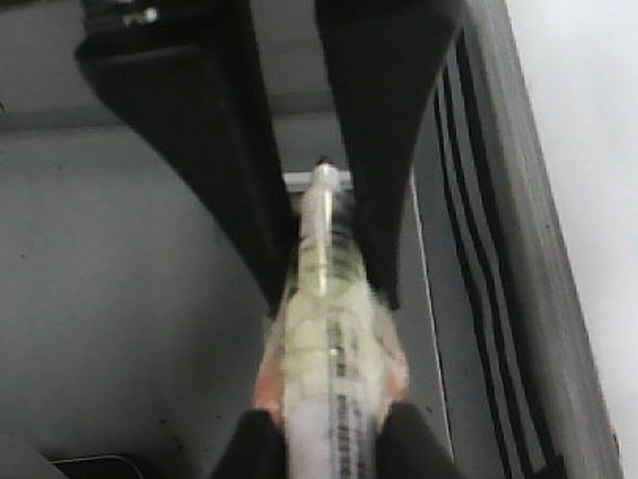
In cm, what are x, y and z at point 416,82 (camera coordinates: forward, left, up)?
(12.3, -1.5, 2.5)

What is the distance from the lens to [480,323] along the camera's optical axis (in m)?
0.522

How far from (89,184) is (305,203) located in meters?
1.176

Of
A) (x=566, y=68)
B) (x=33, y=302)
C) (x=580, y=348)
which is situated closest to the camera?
(x=580, y=348)

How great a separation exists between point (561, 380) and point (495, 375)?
0.208 metres

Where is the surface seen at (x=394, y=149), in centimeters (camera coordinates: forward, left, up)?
(13.2, -1.3, 1.5)

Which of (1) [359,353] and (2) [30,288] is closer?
(1) [359,353]

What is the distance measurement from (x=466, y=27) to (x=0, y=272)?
0.986m

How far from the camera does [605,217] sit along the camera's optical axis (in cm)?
29.7

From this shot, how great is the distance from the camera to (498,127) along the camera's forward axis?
35.5 cm

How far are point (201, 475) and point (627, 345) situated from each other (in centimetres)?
85.4

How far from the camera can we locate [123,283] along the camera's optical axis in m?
1.188

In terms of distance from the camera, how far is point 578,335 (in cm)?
29.4

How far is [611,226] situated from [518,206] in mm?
46

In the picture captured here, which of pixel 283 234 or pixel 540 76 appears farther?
pixel 540 76

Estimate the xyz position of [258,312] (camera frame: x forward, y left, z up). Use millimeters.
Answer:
(1159, 91, -109)

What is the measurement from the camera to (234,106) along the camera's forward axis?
0.124 m

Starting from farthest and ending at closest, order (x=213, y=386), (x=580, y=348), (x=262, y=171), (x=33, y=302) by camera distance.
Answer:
(x=33, y=302) → (x=213, y=386) → (x=580, y=348) → (x=262, y=171)

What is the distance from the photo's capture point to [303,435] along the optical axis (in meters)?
0.105

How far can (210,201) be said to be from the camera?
13.7cm

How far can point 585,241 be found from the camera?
30.3cm

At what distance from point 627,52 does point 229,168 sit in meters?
0.230

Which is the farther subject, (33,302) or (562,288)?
(33,302)
